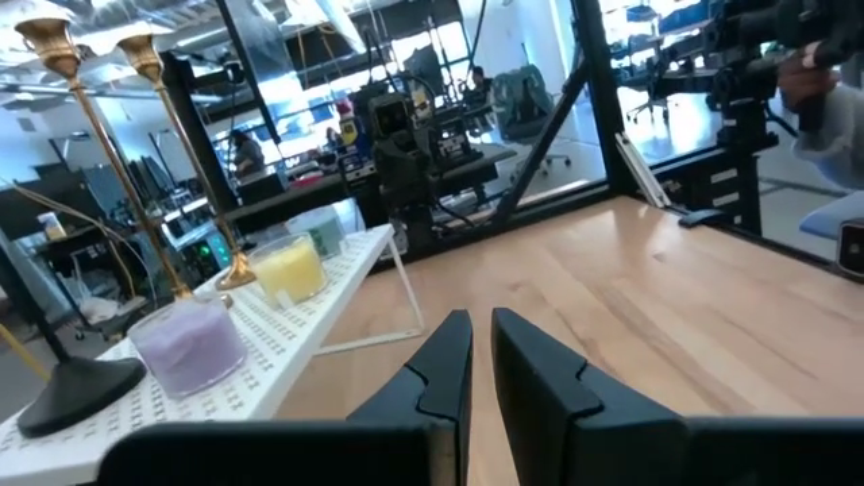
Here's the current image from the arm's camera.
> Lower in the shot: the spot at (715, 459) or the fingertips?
The spot at (715, 459)
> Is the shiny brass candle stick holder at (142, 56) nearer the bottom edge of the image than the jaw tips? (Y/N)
N
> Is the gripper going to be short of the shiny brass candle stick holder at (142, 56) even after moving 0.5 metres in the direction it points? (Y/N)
N
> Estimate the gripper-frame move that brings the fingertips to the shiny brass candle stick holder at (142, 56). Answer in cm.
Left 27.7 centimetres; up 8.5 centimetres; forward 32.9 centimetres
